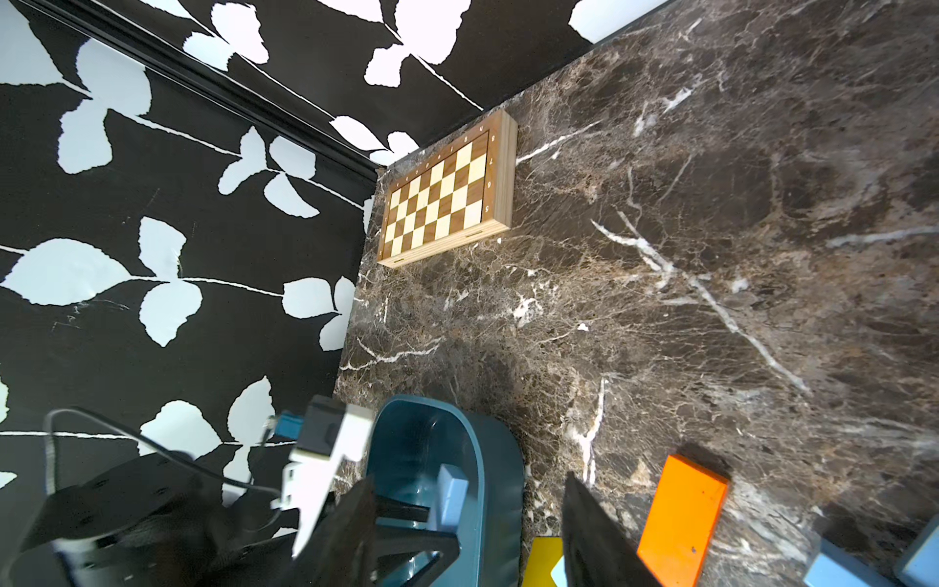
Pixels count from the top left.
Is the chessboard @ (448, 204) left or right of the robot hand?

Left, that's it.

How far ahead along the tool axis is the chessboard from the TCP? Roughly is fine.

Still 13 in.

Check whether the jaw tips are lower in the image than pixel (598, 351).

Yes.

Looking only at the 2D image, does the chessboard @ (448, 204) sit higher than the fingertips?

Yes.

